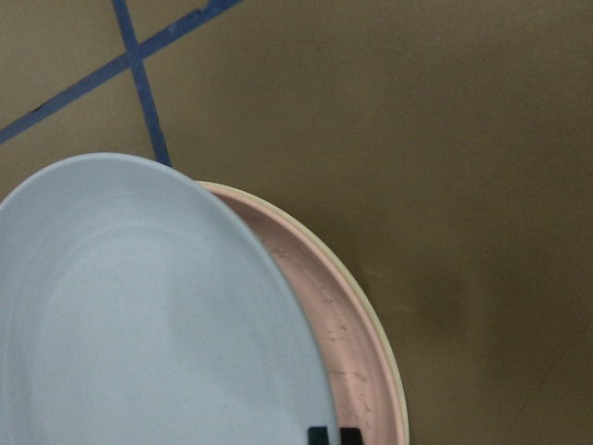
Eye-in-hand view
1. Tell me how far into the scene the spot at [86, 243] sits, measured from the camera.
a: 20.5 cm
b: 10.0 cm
a
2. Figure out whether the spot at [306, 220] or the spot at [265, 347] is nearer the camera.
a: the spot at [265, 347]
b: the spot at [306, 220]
a
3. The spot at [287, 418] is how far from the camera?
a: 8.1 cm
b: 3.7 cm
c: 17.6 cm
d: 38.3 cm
c
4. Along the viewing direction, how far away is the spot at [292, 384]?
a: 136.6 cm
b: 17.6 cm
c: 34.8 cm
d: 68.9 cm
b
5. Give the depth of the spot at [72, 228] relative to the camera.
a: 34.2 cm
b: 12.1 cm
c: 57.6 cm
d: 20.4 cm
d
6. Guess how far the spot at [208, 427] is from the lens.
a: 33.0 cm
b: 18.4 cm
b
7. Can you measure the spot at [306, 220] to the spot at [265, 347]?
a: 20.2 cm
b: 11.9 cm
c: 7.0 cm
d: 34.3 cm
c
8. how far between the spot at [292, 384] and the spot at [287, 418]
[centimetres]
1.4 cm
